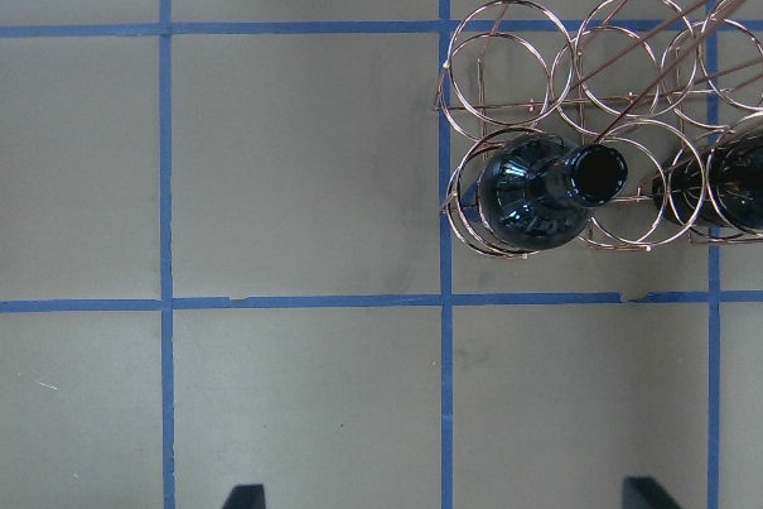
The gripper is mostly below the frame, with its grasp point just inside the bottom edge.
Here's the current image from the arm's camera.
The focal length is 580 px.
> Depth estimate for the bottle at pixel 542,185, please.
Approx. 31.0 centimetres.
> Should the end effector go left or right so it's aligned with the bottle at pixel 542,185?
Right.
